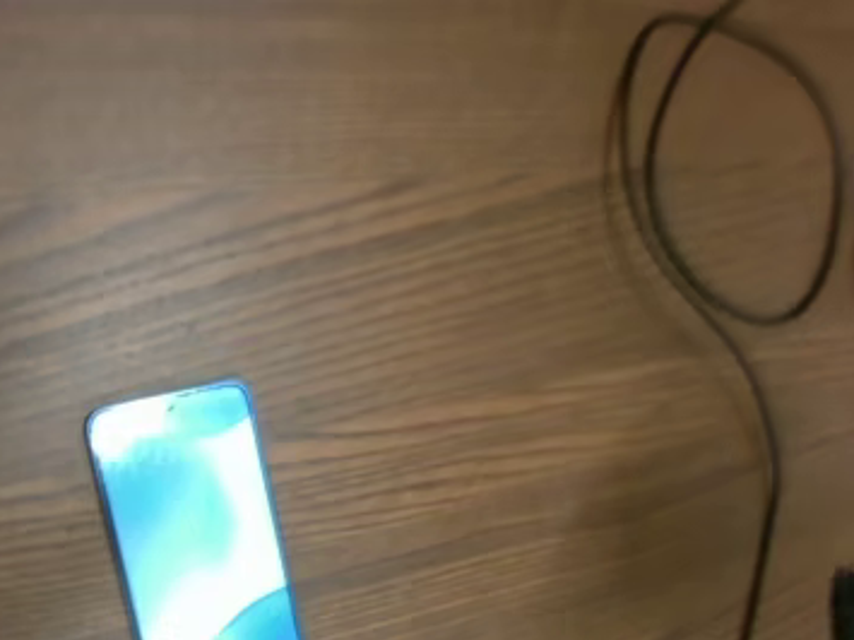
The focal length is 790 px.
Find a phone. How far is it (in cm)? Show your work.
Location: (176, 455)
Edge pixels: (123, 580), (280, 542)
Span in pixels = √((280 - 123)² + (580 - 542)²) = 162 px
True span ≈ 7.4 cm
Distance = focal length × true span / span in pixels = 790 × 7.4 / 162 = 36.1 cm
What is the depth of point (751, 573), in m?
0.51
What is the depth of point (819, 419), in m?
0.54
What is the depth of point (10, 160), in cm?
33.5
